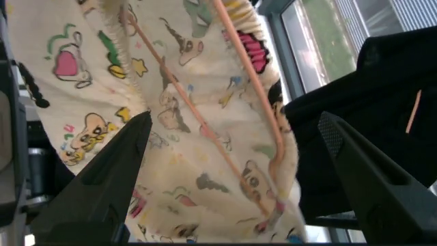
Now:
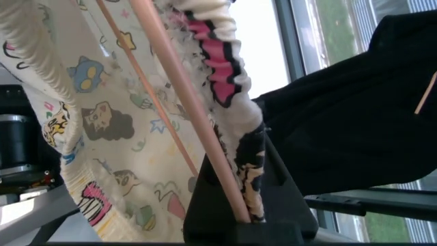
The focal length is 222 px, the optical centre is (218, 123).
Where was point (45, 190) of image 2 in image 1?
hidden
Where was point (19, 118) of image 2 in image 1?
[38, 151]
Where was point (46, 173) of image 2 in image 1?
hidden
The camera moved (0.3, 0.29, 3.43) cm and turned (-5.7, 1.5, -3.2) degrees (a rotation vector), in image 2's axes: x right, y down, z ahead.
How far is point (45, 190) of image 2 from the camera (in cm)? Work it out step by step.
Match in image 1: hidden, so can't triangulate
Depth by eye ~ 73.9 cm
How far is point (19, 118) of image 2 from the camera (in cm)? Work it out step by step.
Match in image 1: (38, 151)
Lens distortion: small
With the camera's turn undone = (38, 151) rotated by (5.7, -1.5, 3.2) degrees = (28, 119)
Disparity in x = 28 - 19 = 9 px, too small to triangulate
Depth by eye ~ 70.7 cm
